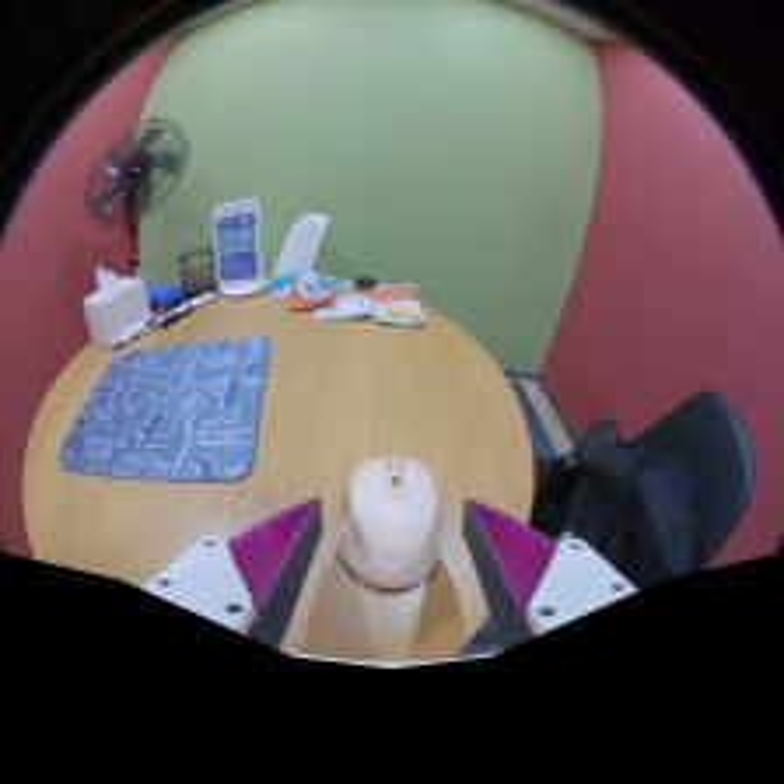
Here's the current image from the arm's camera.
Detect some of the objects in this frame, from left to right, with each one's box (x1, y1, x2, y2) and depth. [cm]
1. blue mouse pad: [60, 336, 270, 483], 28.7 cm
2. marker pen: [154, 290, 217, 329], 45.1 cm
3. black pen holder: [178, 245, 217, 298], 49.7 cm
4. snack packet: [266, 273, 354, 294], 59.2 cm
5. white chair: [273, 214, 329, 276], 92.3 cm
6. snack packet: [290, 276, 336, 312], 51.4 cm
7. snack packet: [315, 294, 374, 318], 52.1 cm
8. white computer mouse: [340, 458, 438, 592], 18.2 cm
9. snack packet: [360, 284, 416, 301], 57.6 cm
10. snack packet: [374, 301, 427, 326], 51.9 cm

